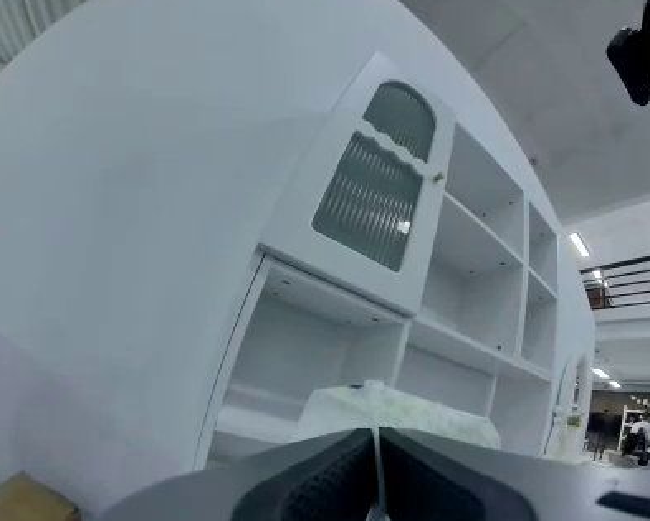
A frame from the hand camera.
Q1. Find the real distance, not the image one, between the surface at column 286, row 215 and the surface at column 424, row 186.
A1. Roughly 31.4cm.

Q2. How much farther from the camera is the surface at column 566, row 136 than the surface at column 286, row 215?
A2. by 301.2cm

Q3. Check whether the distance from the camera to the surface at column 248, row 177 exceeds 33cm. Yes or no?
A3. yes

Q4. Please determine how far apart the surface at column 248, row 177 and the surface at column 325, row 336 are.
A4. Roughly 41.9cm.

